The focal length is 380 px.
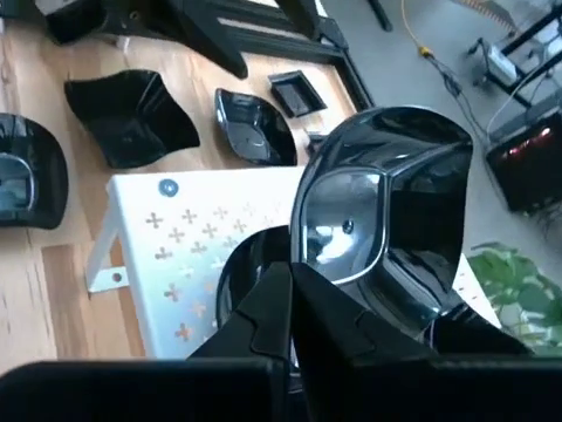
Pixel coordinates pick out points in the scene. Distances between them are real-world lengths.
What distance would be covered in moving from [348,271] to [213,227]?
6.6cm

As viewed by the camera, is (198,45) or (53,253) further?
(53,253)

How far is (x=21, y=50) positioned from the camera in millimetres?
308

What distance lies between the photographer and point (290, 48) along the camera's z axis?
495 mm

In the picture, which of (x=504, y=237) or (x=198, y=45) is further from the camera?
(x=504, y=237)

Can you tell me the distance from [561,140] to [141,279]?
9.508 feet

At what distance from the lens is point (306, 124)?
0.46 m

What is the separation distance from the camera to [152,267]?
14.8 centimetres

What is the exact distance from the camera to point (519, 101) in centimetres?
318.0

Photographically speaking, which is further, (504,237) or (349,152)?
(504,237)

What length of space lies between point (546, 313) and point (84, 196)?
0.39 metres

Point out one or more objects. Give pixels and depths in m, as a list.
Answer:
- glossy black mini plate (382, 217): 0.146 m

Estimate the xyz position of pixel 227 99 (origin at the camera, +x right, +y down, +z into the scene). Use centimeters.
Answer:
(-5.5, -11.4, 38.4)

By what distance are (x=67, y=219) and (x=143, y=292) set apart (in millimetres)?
165

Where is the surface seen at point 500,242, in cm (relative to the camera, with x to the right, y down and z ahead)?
(130.7, 18.5, 233.4)

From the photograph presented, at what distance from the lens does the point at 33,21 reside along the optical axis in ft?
1.06

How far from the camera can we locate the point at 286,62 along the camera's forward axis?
1.630 ft

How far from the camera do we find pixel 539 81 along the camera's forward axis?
10.356ft
